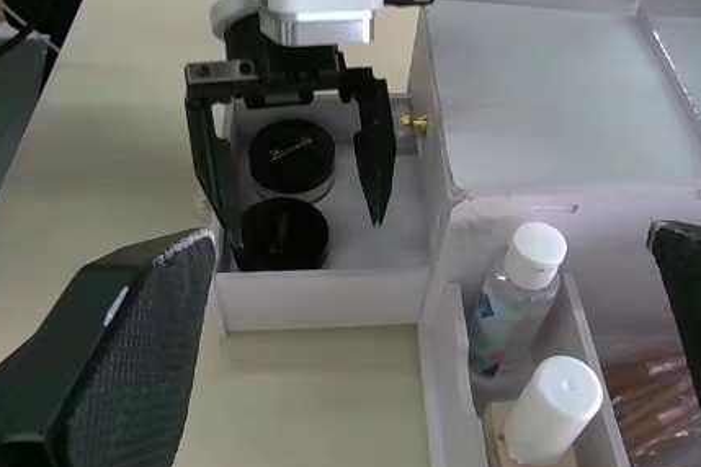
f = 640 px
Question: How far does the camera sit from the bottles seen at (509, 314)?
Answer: 284 mm from the camera.

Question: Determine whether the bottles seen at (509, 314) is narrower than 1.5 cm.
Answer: no

